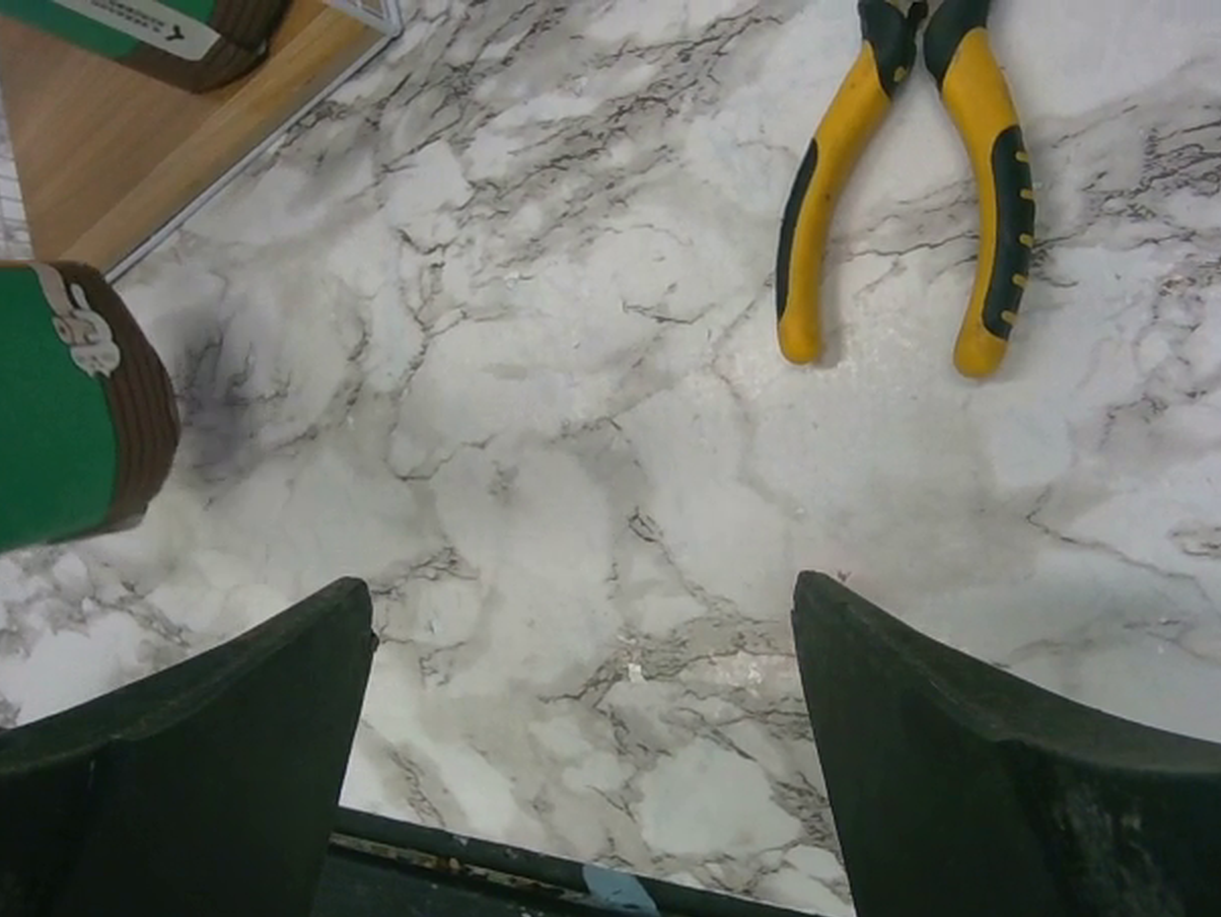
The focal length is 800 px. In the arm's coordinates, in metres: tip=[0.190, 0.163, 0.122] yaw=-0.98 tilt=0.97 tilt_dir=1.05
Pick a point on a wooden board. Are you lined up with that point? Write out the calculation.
Wooden board: pixel (116, 147)
Going straight down, the gripper lands at: (791, 542)
Error right in the picture: about -0.346 m
Error up in the picture: about 0.188 m
Picture right, in the arm's axes = (cos(yaw), sin(yaw)) = (cos(-0.98), sin(-0.98)) = (0.557, -0.830)
Picture up, in the arm's axes = (-sin(yaw), cos(yaw)) = (0.830, 0.557)
Move = error right * picture right + error up * picture up = -0.346 * (0.557, -0.830) + 0.188 * (0.830, 0.557) = (-0.037, 0.392) m
New position = tip + move = (0.190, 0.163) + (-0.037, 0.392) = (0.153, 0.555) m
Distance to move = sqrt((-0.037)^2 + 0.392^2) = 0.394 m
Lined up (within 0.02 m)? 0.394 >= 0.02, so no
